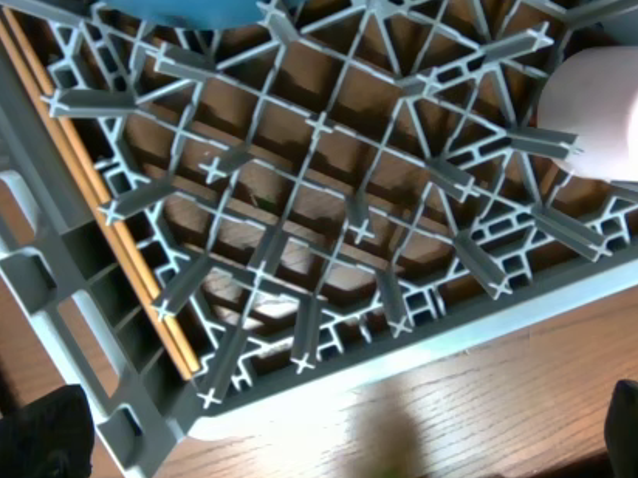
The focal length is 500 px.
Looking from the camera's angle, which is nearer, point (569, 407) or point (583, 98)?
point (583, 98)

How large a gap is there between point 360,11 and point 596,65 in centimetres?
13.1

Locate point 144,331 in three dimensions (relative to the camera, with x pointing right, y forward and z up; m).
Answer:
(-0.111, 0.329, -0.060)

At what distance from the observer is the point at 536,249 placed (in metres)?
0.33

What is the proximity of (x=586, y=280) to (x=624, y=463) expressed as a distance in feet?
0.83

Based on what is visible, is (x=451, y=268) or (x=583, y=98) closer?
(x=583, y=98)

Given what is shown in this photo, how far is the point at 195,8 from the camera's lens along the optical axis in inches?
9.31

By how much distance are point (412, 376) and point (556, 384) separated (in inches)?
4.24

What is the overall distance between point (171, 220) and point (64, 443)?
10.03 inches

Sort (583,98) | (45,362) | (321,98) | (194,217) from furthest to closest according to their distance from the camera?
(45,362)
(194,217)
(321,98)
(583,98)

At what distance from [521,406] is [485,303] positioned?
99 mm

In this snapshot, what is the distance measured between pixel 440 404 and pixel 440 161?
181 mm

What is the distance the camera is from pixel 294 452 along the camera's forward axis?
1.240ft

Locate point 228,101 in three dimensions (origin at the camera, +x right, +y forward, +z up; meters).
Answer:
(-0.055, 0.311, 0.084)

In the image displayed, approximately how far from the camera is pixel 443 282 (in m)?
0.33

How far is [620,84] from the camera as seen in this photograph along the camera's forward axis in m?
0.22

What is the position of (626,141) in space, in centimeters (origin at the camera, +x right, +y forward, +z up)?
(13.6, 21.3, 4.3)

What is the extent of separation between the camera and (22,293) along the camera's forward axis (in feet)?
0.81

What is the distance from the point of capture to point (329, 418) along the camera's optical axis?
37.0 centimetres

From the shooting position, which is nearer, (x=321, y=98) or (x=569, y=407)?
(x=321, y=98)

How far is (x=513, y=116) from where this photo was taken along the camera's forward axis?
0.29 metres

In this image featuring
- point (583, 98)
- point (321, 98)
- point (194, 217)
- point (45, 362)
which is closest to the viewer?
point (583, 98)

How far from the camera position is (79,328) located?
0.30 meters
